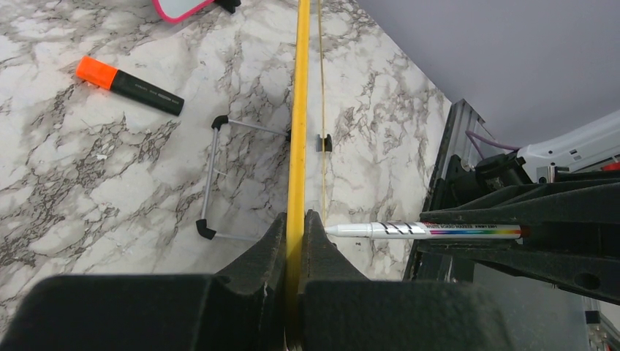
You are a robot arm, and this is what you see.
A guess about which side of the yellow strip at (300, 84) the orange cap at (93, 71) is on turned out correct. Which side was guessed, left or right? left
A curtain drawn across the picture starting from the left side would cover which first, the yellow strip or the orange cap at (93, 71)? the orange cap
If a robot cleared objects in order of distance from the camera, farthest first, would the yellow strip be cleared before the orange cap at (93, 71)? no
If the two were slid sideways, each keeping its distance from the camera, until they overlapped in the picture, which of the orange cap at (93, 71) or the yellow strip would be partly hidden? the orange cap
